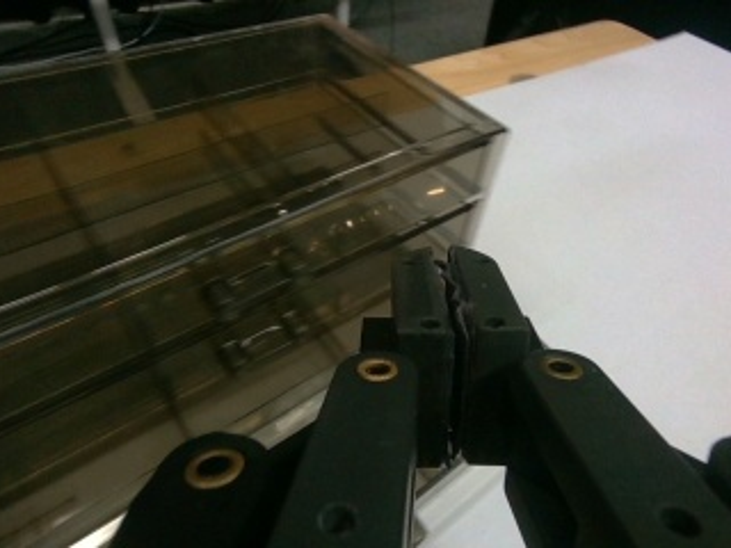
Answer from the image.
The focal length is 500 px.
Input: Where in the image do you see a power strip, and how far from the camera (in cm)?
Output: Can't see any power strip.
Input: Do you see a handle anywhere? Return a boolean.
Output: True
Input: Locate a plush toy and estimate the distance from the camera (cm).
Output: Not in the image.
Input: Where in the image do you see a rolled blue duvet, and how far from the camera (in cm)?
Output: Not in view.
